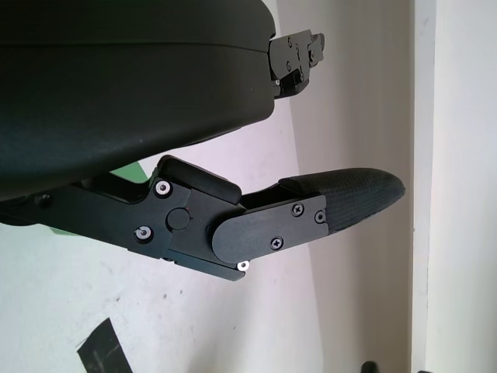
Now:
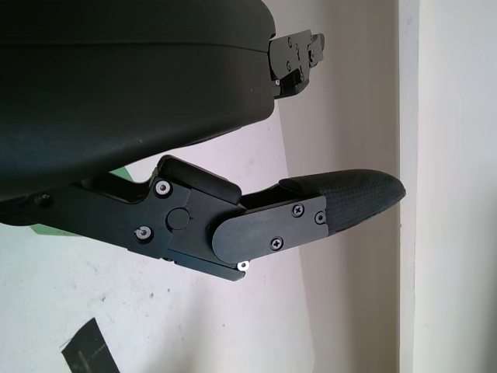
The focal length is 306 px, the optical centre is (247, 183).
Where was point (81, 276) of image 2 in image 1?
[97, 276]
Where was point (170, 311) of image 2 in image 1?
[182, 312]
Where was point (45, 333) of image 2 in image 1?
[61, 333]
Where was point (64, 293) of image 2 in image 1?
[80, 293]
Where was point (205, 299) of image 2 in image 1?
[217, 301]
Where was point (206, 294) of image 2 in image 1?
[218, 296]
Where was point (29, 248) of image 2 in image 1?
[46, 248]
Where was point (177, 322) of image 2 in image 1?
[189, 324]
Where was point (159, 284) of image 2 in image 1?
[172, 286]
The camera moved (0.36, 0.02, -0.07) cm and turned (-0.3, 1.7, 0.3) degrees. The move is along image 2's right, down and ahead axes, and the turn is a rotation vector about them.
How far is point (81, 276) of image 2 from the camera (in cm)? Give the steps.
In image 1: (97, 276)
Lens distortion: small
Corrected for the turn = (97, 276) rotated by (0.3, -1.7, -0.3) degrees = (86, 276)
Disparity in x = 86 - 81 = 5 px, too small to triangulate
Depth by eye ~ 19.1 cm
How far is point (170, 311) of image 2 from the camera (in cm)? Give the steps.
In image 1: (182, 312)
Lens distortion: small
Corrected for the turn = (182, 312) rotated by (0.3, -1.7, -0.3) degrees = (173, 311)
Disparity in x = 173 - 170 = 3 px, too small to triangulate
Depth by eye ~ 26.4 cm
